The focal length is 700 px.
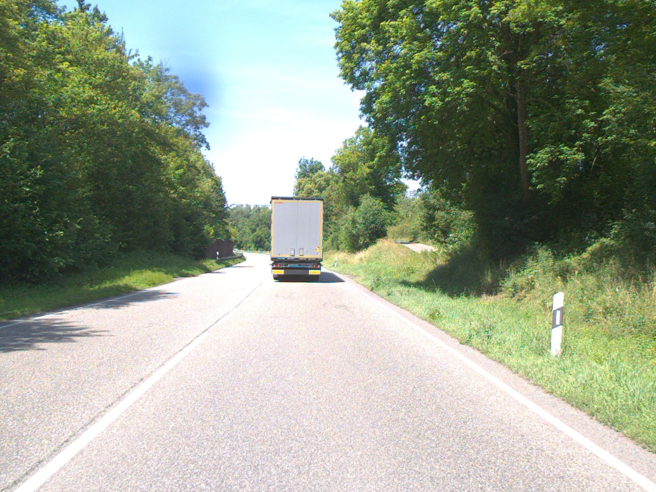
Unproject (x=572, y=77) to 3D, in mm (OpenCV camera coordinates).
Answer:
(5852, -3832, 16870)

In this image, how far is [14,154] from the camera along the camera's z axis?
2687 centimetres

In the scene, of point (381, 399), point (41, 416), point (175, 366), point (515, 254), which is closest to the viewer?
point (41, 416)

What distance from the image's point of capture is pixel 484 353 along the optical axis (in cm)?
1079

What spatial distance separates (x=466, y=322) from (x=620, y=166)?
12.5 meters

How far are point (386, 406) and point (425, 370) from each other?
2.44 meters

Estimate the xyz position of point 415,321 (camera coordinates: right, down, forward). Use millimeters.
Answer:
(1945, 1607, 15657)

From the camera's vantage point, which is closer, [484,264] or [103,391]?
[103,391]

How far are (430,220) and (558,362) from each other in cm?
3501

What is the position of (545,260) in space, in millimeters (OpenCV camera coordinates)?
(6028, 391, 19575)

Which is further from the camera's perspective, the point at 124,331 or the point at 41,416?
the point at 124,331

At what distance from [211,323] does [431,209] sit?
2929cm

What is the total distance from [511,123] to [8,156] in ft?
60.8

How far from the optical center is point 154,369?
29.6 ft

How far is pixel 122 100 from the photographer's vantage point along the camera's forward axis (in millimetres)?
39667

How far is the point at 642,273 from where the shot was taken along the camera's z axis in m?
15.1

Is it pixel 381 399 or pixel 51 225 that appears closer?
pixel 381 399

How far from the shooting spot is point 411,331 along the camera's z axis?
13741 mm

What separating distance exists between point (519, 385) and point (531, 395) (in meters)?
0.48

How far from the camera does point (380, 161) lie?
83.0ft

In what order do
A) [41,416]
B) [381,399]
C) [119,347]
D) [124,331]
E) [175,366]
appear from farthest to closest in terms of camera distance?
[124,331] > [119,347] > [175,366] > [381,399] > [41,416]

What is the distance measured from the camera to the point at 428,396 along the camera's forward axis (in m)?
7.52

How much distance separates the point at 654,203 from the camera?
16.2 metres
